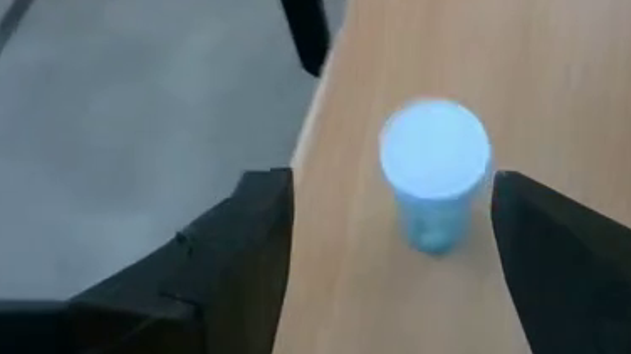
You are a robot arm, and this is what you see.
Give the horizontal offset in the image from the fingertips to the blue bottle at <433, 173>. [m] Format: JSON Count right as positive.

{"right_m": 0.008}

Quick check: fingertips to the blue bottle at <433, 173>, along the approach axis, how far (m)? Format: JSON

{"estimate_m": 0.018}

